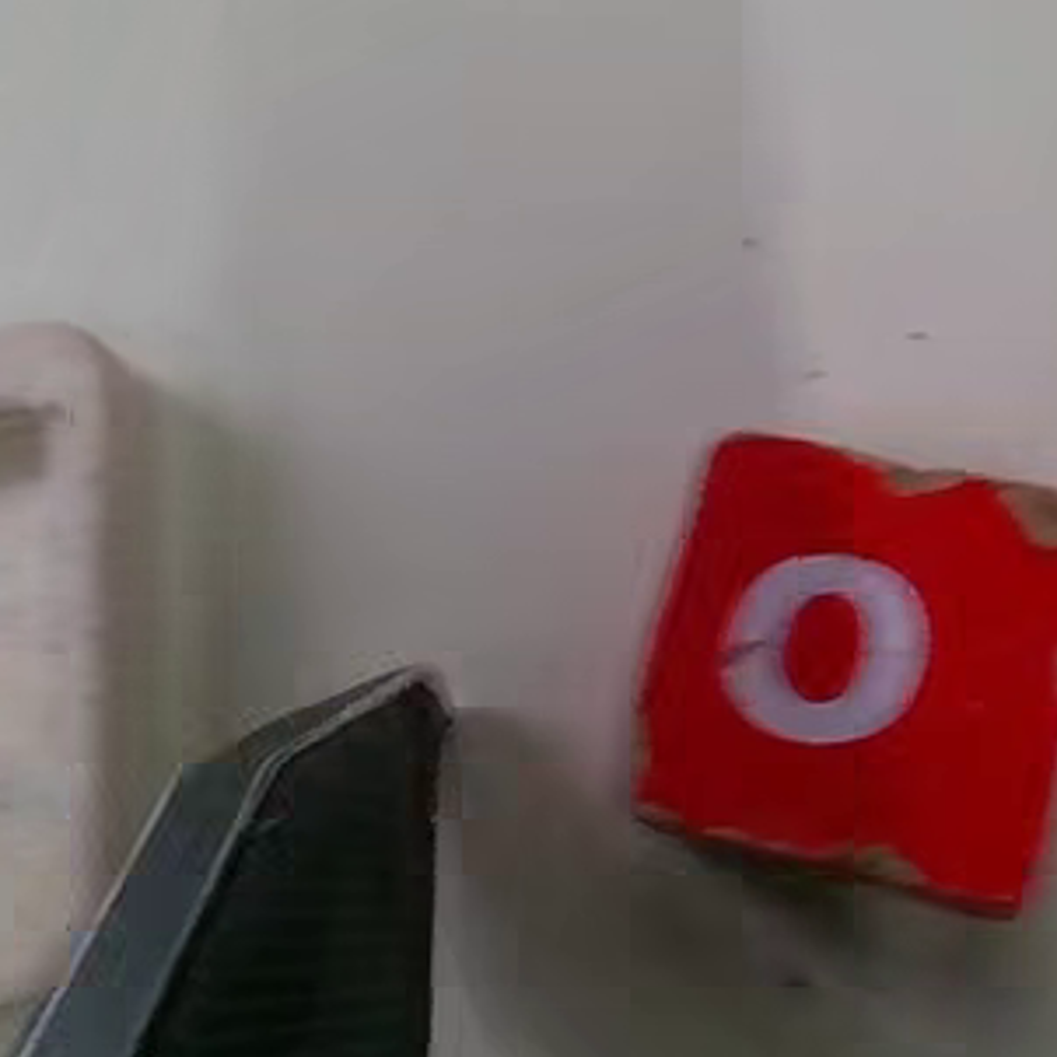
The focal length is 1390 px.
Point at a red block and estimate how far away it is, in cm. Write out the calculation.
Pixel: (869, 628)
Endpoints: (825, 864), (900, 469)
Span in pixels = √((900 − 825)² + (864 − 469)²) = 402 px
Actual span ≈ 2.9 cm
Depth = focal length × actual span ÷ span in pixels = 1390 × 2.9 ÷ 402 = 10.0 cm
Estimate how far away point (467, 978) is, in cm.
10.4
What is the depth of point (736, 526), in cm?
10.0
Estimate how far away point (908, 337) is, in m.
0.116
